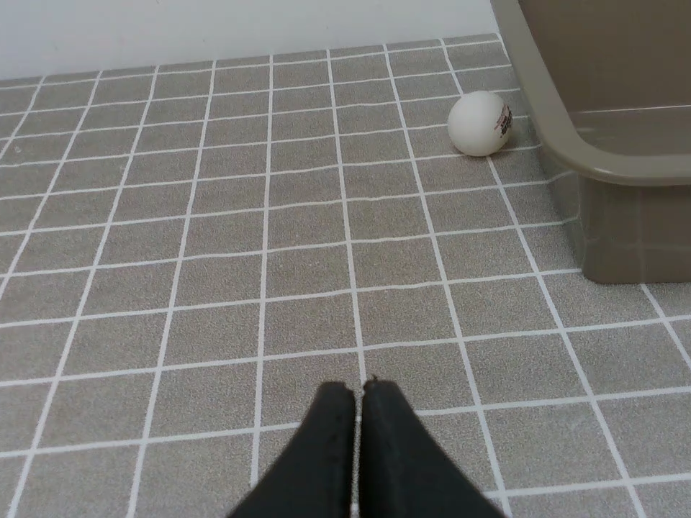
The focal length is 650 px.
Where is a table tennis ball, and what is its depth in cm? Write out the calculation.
Pixel: (479, 123)
Opposite edges: (479, 91), (479, 156)
Size in pixels = 156 - 91 = 65 px
Real size ≈ 4.0 cm
Distance from the camera = focal length · real size / size in pixels = 650 · 4.0 / 65 = 40.0 cm
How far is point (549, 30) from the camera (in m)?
0.41
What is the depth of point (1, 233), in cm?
38.8
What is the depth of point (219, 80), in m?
0.52
